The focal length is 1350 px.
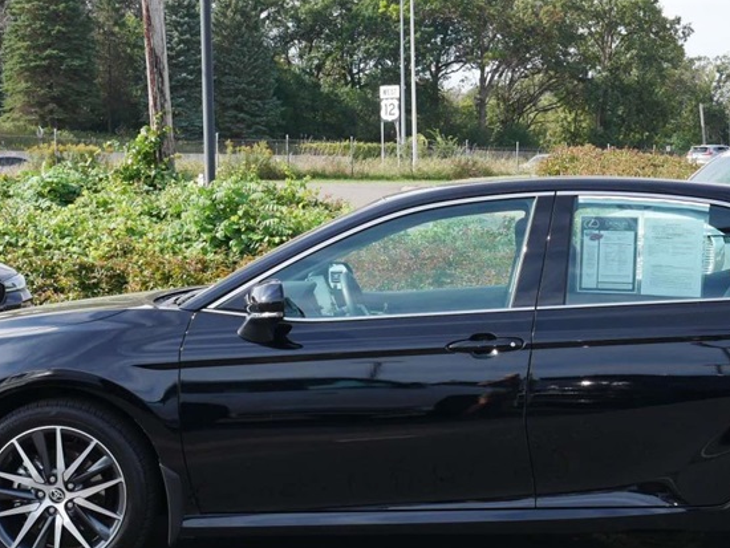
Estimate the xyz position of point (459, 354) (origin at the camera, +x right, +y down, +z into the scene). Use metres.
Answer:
(0.36, 0.31, 5.13)

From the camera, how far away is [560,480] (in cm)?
511

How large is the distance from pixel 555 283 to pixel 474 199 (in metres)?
0.49

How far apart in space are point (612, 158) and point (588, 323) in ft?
88.6

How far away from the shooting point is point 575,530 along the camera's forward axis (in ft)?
16.8

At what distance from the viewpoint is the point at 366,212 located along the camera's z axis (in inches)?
214

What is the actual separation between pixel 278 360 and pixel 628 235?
4.78 ft

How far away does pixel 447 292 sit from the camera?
534cm

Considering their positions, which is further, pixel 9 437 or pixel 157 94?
pixel 157 94

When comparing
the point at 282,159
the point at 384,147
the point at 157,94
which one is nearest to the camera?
the point at 157,94

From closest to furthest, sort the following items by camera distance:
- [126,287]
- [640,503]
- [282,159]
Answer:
[640,503]
[126,287]
[282,159]

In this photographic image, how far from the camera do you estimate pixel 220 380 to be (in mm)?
5224

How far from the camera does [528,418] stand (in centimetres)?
507

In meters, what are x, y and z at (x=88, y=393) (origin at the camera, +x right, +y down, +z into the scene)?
(-1.07, 0.46, 5.33)

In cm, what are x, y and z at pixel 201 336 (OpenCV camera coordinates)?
(-63, 24, 529)

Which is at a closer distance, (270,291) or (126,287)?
(270,291)

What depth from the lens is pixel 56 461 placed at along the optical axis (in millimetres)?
5346

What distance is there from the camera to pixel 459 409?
5.09 metres

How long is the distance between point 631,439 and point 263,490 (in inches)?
56.2

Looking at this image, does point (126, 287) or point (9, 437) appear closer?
point (9, 437)

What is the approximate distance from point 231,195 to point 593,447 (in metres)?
10.5

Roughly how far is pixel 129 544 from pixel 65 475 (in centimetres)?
36

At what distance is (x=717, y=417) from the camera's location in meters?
5.05
